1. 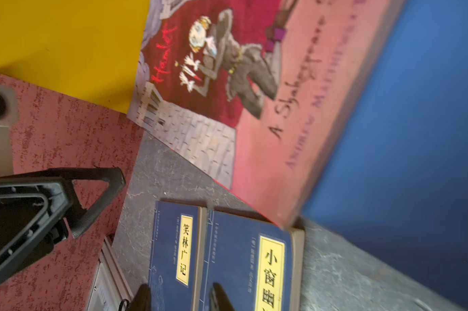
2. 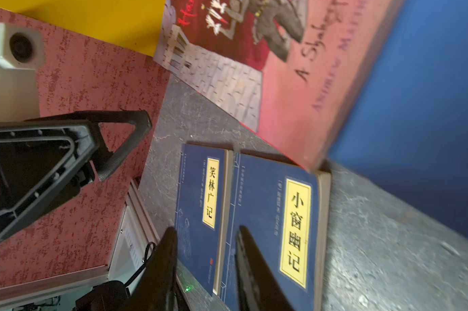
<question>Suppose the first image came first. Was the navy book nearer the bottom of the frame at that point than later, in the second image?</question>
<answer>yes</answer>
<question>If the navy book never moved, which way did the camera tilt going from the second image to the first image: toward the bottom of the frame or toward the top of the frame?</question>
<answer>toward the top of the frame</answer>
